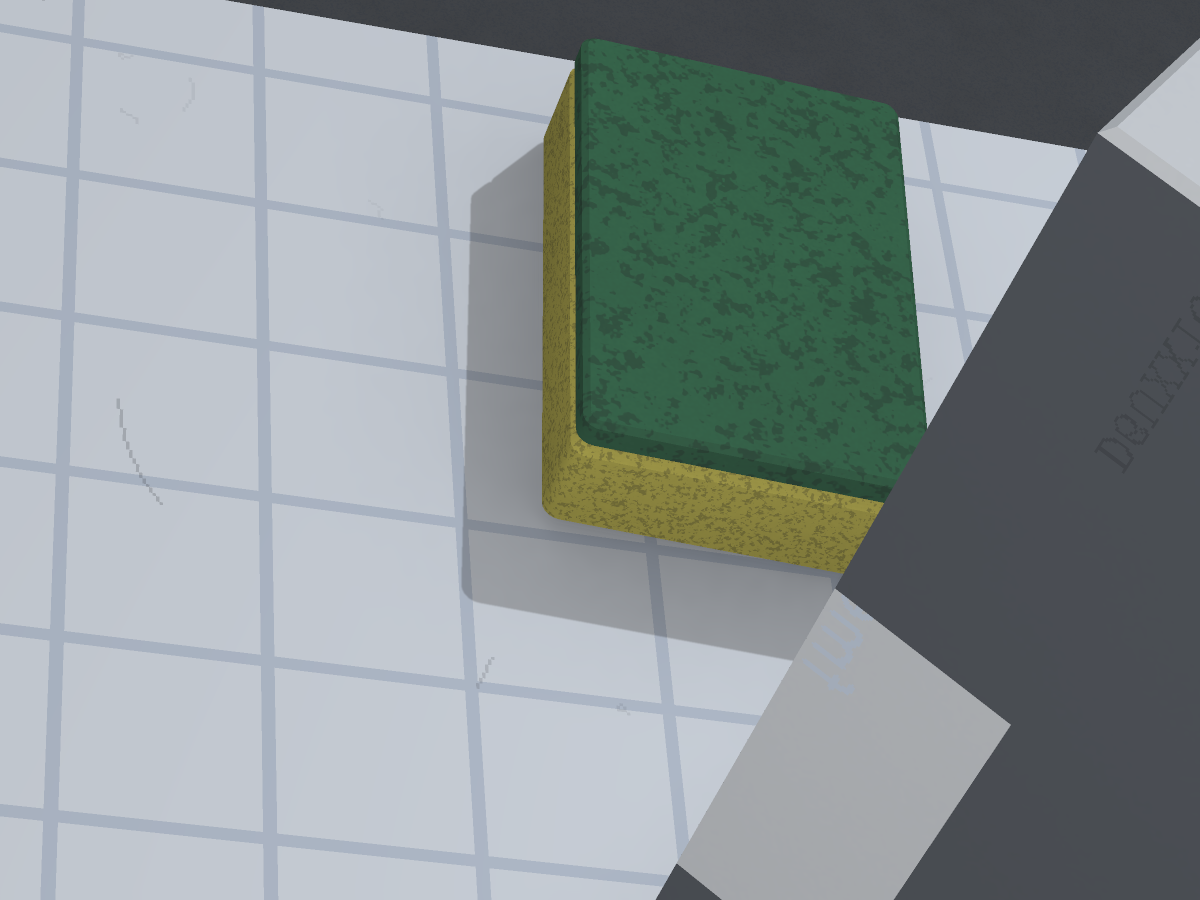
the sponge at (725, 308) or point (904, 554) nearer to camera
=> point (904, 554)
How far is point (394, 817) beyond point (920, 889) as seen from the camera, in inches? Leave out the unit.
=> 9.2
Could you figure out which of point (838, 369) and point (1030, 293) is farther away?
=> point (838, 369)
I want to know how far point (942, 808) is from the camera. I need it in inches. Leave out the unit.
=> 10.8
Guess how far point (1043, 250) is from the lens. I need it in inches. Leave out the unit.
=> 9.5
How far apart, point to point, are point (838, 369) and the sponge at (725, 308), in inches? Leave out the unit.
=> 0.8
